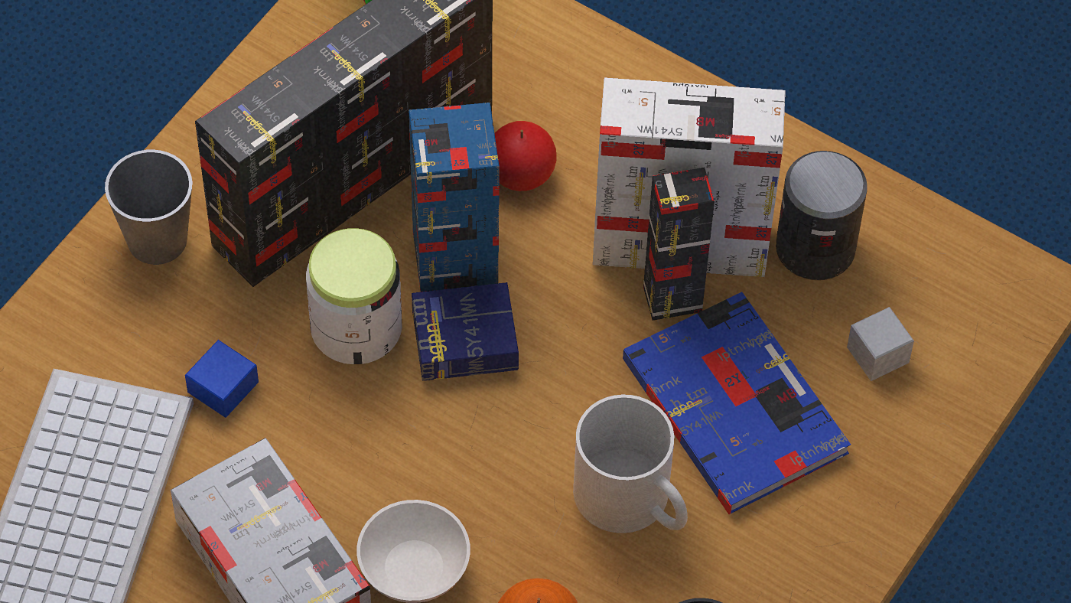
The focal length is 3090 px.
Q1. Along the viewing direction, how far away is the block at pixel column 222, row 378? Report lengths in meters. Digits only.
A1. 2.75

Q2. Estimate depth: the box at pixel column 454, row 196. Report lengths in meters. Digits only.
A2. 2.71

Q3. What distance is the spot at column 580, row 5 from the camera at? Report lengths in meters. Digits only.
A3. 3.02

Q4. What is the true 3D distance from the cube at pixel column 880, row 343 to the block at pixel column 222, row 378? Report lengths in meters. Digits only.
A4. 0.59

